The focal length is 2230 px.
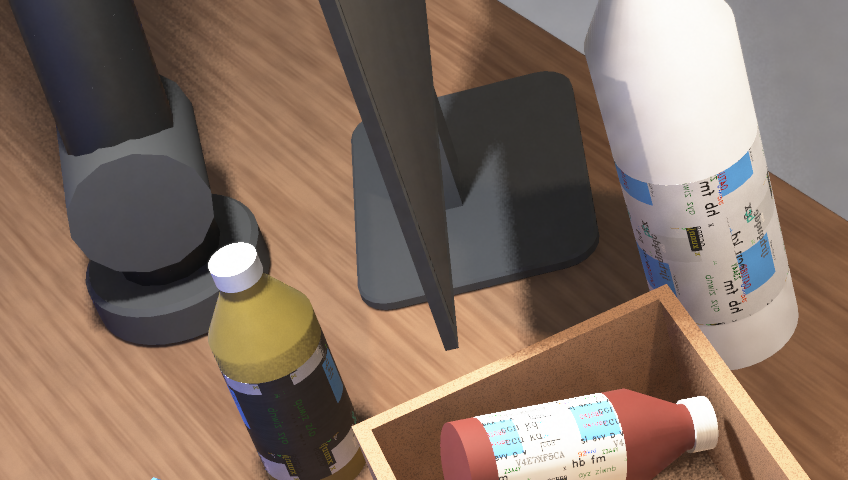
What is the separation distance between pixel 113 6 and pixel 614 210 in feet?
1.222

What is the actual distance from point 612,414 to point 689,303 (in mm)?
181

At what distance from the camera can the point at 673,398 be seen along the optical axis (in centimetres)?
133.3

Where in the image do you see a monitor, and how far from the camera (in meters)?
(486, 165), 1.603 meters

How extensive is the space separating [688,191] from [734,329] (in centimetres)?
11.5

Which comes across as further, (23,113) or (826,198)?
(826,198)

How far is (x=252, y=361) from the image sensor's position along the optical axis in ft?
4.378

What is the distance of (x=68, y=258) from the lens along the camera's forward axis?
1.670 metres

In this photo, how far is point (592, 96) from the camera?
164.8 cm

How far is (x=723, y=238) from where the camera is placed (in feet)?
4.362

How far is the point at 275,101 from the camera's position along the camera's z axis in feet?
5.747

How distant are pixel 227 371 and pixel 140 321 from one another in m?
0.212

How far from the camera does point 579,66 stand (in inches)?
66.13

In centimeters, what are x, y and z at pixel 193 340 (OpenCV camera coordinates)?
(-16.1, 7.0, 155.9)

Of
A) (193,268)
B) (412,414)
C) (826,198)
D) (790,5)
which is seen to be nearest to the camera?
(412,414)

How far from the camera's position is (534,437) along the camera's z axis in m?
1.190

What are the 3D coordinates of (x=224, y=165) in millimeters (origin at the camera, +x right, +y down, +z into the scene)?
(-152, -57, 1706)

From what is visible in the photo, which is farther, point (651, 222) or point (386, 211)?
point (386, 211)
